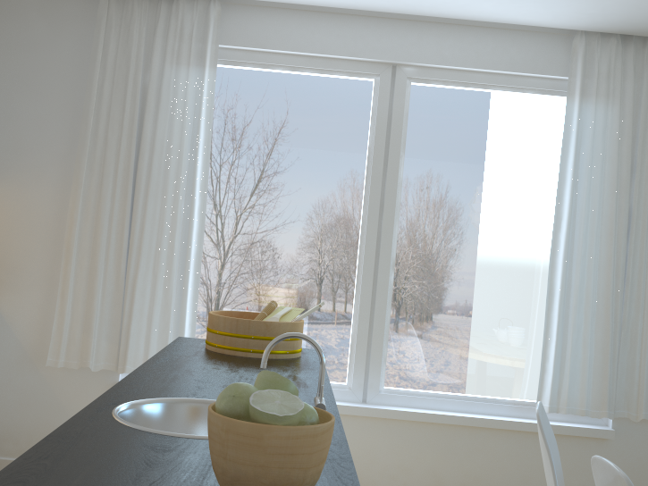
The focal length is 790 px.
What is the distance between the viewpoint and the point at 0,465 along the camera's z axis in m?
4.29

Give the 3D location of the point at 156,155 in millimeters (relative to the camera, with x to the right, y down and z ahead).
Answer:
(-910, -479, 4265)

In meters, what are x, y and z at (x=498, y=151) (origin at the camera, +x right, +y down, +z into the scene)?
(0.99, -0.52, 4.53)

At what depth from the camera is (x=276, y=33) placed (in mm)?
4390

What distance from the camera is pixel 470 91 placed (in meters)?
4.52

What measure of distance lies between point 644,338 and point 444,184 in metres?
1.36

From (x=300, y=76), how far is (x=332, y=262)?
1.07 m

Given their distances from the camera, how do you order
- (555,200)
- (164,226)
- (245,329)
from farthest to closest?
(555,200) → (164,226) → (245,329)

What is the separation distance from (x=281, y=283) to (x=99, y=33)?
1.71 metres

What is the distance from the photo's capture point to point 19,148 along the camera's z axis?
4.32 m

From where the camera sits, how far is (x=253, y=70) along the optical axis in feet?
14.7

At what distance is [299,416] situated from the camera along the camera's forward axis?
1.20 metres

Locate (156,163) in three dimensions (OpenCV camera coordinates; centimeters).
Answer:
(-91, -43, 427)

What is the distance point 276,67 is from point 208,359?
2.22 metres

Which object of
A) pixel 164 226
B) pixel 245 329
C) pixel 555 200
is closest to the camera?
pixel 245 329

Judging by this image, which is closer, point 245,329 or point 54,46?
point 245,329

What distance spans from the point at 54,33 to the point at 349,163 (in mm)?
1803

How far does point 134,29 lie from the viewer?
4.28m

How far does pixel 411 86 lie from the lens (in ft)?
14.8

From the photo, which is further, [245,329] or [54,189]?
[54,189]

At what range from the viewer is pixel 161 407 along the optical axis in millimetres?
1966

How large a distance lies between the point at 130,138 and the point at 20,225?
2.58 ft
